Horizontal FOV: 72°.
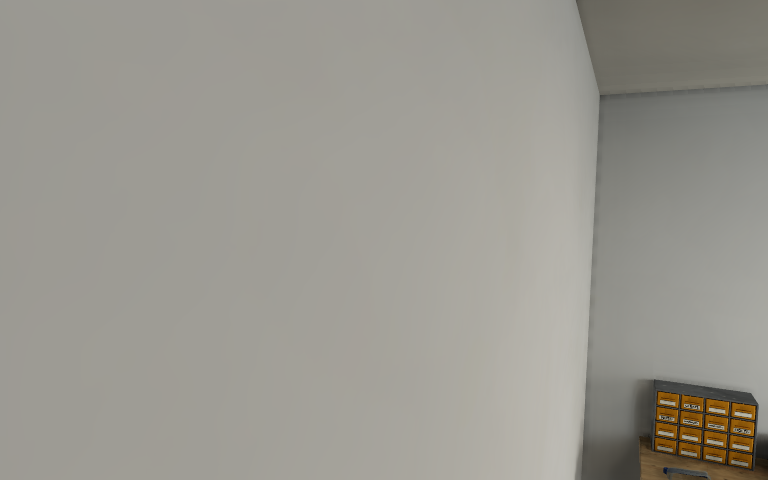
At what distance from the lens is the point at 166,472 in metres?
0.212

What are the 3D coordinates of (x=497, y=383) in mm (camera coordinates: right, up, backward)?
(167, -211, -772)

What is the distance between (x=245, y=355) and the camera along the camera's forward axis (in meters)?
0.253

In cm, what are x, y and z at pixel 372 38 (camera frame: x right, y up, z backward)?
(-0.8, 13.7, -35.7)

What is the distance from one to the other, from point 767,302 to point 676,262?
1.320ft

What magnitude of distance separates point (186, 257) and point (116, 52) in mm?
81

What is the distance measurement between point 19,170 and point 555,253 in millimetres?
1285

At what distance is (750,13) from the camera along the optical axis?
60.03 inches

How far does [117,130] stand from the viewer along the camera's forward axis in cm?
18.4

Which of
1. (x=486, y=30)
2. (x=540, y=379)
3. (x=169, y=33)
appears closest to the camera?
(x=169, y=33)

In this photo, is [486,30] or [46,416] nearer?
[46,416]

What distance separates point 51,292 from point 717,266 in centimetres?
283.4

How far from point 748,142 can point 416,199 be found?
2563 mm

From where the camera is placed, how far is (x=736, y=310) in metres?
2.431

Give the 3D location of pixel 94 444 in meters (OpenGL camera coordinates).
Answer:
(-0.100, -0.071, -0.182)

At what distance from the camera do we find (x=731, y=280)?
243.4 centimetres

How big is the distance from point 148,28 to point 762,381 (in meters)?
2.952

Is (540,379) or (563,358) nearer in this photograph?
(540,379)

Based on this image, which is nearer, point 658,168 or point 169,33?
point 169,33

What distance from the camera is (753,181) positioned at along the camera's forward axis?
238.0cm

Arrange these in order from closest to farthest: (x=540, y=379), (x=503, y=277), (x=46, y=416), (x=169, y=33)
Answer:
1. (x=46, y=416)
2. (x=169, y=33)
3. (x=503, y=277)
4. (x=540, y=379)

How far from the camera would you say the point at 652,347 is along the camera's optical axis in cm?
258.7

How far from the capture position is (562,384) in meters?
1.635
